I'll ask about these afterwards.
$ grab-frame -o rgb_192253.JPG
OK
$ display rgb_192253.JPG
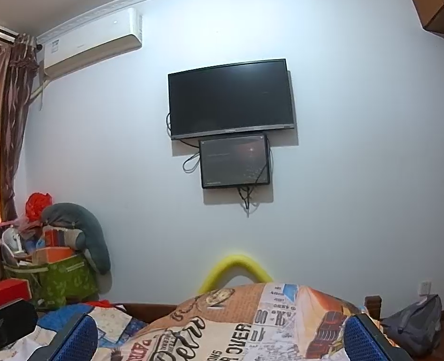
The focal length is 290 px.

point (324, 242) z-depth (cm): 162
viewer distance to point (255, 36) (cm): 175
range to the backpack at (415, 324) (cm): 116
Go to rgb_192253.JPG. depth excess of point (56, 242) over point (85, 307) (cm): 50
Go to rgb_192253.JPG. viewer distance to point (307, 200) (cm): 165
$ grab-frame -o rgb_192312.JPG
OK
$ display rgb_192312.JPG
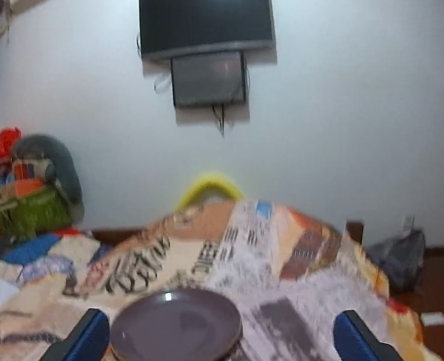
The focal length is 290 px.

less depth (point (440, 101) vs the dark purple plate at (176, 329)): dark purple plate at (176, 329)
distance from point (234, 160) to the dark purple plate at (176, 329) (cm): 133
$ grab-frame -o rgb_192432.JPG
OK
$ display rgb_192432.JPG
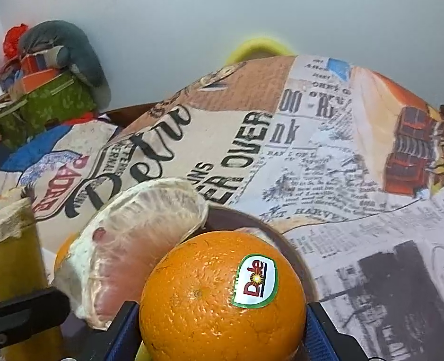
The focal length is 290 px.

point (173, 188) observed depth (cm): 19
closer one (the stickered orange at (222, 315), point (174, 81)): stickered orange at (222, 315)
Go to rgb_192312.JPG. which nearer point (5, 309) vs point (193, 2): point (5, 309)
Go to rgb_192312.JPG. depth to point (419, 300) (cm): 121
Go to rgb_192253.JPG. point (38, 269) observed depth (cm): 146
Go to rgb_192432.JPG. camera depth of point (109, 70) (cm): 152
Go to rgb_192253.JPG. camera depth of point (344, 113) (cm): 163
